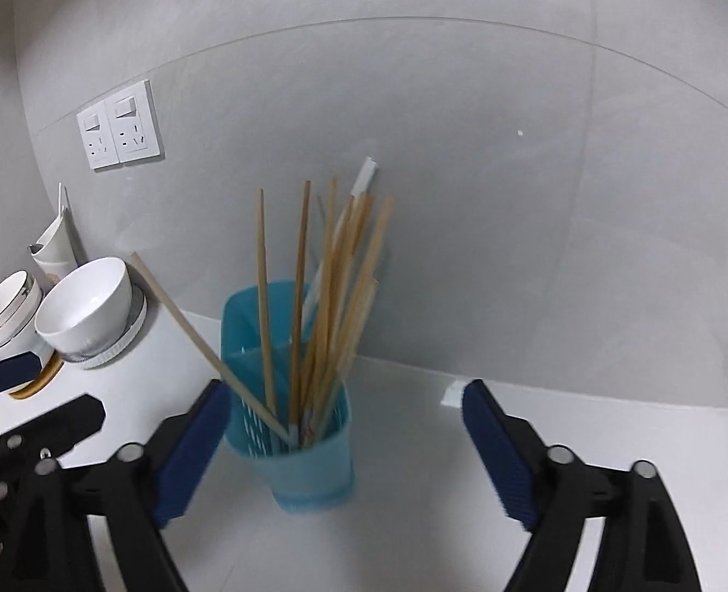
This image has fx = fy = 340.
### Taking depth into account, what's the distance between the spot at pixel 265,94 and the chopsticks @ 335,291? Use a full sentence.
The distance of the spot at pixel 265,94 from the chopsticks @ 335,291 is about 164 mm.

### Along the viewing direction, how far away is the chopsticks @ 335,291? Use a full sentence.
The depth of the chopsticks @ 335,291 is 224 mm.

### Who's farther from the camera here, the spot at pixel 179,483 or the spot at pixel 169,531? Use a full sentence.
Looking at the spot at pixel 179,483 and the spot at pixel 169,531, the one further back is the spot at pixel 169,531.

